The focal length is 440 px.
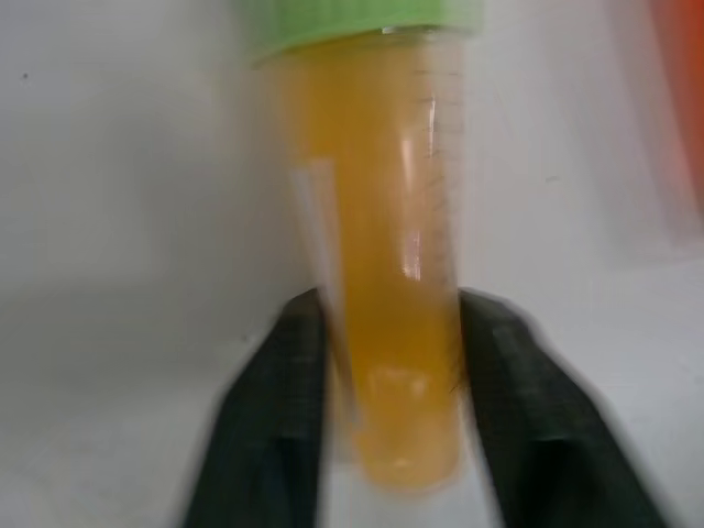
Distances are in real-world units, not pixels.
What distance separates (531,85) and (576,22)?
17mm

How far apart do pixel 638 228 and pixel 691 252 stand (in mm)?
19

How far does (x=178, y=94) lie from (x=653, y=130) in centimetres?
10.6

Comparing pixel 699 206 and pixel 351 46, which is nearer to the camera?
pixel 351 46

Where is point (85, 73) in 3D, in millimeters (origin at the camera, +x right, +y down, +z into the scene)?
(-52, -37, 82)

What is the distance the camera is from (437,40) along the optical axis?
0.267 ft

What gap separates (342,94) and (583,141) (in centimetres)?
6.3

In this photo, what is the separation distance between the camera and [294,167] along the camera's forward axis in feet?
0.288

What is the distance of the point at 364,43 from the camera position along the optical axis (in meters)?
0.071

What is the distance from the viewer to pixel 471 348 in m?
0.088

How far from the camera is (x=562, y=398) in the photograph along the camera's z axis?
6.7 cm

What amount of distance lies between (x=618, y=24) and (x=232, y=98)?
0.085 metres

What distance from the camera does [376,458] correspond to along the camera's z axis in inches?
3.94

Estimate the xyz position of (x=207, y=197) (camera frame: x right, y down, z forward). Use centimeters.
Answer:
(-3.0, -1.4, 9.1)

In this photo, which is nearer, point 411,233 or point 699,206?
point 411,233

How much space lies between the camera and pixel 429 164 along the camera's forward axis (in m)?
0.083

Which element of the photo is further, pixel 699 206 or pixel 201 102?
pixel 699 206

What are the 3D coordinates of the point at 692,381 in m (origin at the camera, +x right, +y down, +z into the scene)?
(0.102, 0.035, 0.128)

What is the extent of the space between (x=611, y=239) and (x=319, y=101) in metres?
0.083

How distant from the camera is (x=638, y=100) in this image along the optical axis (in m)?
0.099

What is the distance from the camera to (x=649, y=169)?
0.106 m
